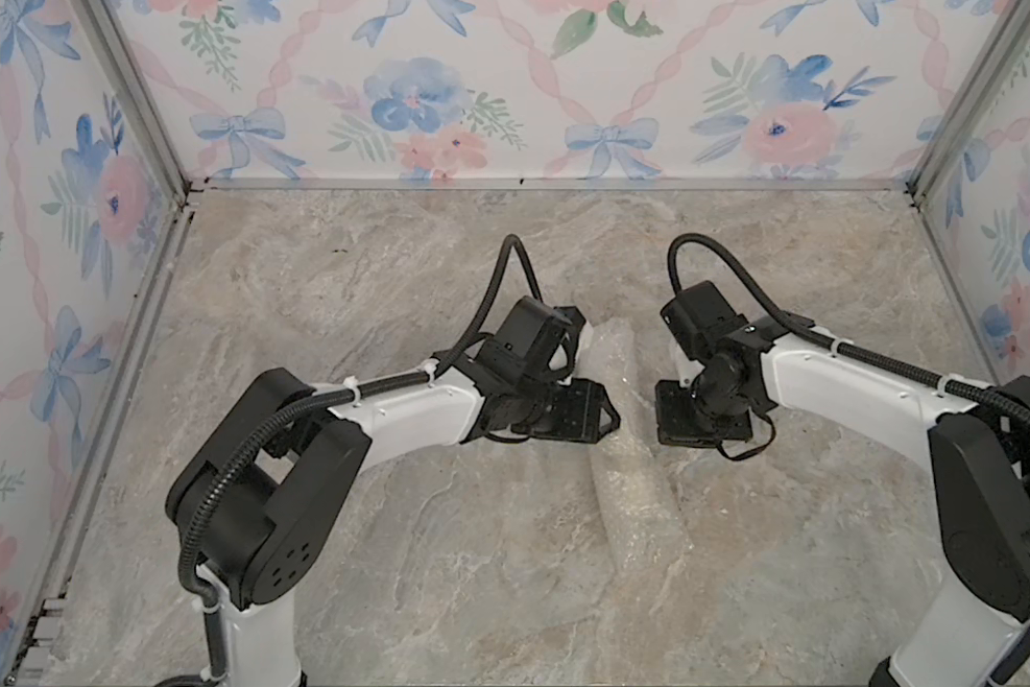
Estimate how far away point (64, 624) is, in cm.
82.3
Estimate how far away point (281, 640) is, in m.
0.608
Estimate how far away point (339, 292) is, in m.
1.095
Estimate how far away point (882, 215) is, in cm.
119.5
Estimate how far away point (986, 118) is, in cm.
110.8
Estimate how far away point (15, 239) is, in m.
0.855
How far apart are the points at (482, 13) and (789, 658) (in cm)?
84.1
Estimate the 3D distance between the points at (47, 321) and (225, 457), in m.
0.552
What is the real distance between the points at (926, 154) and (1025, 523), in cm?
87.1
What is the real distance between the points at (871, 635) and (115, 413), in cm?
93.1
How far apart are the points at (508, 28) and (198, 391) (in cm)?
62.8
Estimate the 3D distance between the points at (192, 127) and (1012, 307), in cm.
119.1
